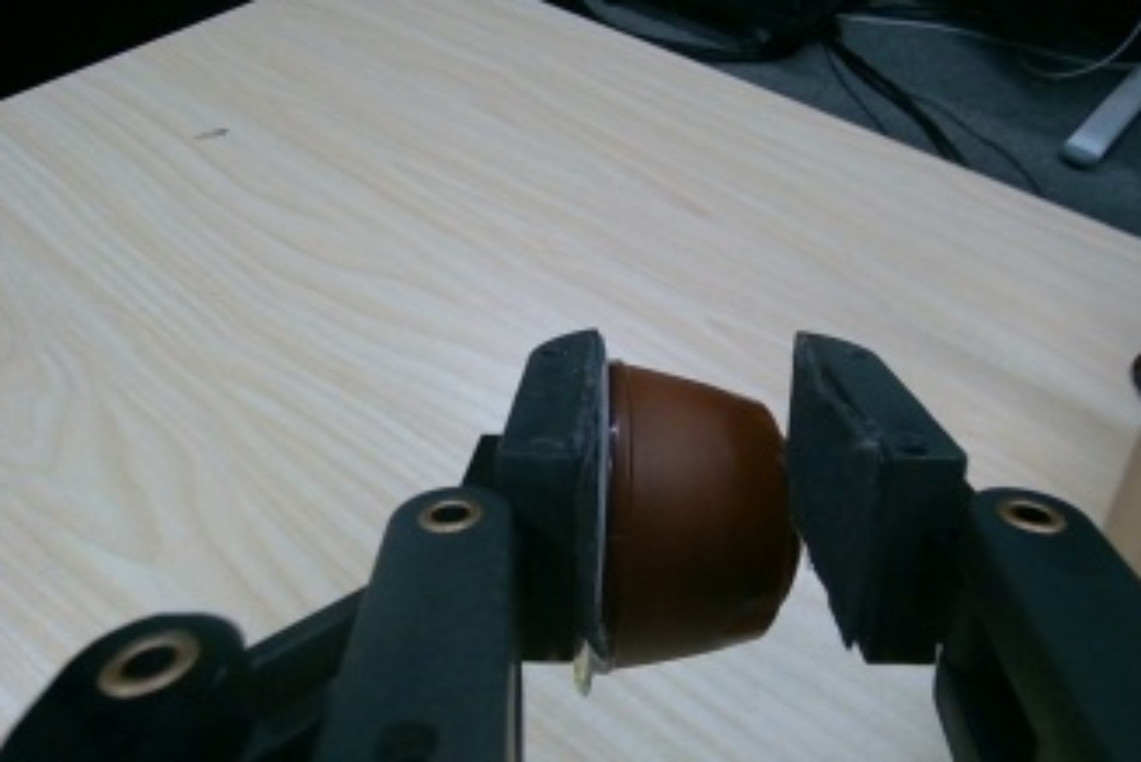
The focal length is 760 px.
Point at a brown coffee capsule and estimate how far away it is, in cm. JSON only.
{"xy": [700, 551], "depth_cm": 9.3}
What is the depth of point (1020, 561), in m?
0.063
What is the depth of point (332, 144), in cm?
38.0
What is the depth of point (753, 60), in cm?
170.2
